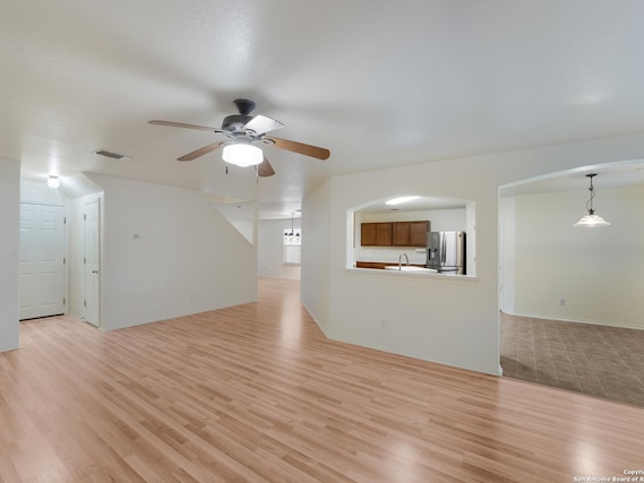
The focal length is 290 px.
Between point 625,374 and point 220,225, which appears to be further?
point 220,225

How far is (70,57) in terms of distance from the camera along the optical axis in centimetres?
157

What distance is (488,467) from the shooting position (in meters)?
1.92

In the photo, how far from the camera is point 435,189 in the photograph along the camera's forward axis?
375 centimetres

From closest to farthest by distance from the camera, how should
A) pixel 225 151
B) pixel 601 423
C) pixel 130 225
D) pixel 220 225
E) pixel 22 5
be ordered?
1. pixel 22 5
2. pixel 225 151
3. pixel 601 423
4. pixel 130 225
5. pixel 220 225

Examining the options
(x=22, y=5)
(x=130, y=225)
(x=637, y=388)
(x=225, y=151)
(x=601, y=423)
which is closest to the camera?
(x=22, y=5)

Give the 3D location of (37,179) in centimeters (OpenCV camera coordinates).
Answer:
(-492, -108, 484)

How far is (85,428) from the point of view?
216 cm

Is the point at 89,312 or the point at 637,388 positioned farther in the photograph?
the point at 89,312

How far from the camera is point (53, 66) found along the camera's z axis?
1.65 m

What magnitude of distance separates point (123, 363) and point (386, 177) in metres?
4.03

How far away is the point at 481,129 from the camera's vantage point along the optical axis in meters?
2.67

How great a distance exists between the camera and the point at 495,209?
135 inches

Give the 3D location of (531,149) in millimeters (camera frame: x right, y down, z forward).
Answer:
(2202, -973, 3204)

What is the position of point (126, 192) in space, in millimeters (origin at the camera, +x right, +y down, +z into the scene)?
(-3321, -828, 4801)

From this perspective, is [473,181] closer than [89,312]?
Yes

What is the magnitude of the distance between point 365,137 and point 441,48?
52.3 inches

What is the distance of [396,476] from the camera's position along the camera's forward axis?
5.95ft

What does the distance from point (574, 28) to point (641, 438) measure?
9.37 ft

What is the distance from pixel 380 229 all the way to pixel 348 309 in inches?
176

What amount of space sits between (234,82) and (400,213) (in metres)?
7.15

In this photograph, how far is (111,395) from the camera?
2638 mm

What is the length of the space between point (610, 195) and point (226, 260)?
759 cm
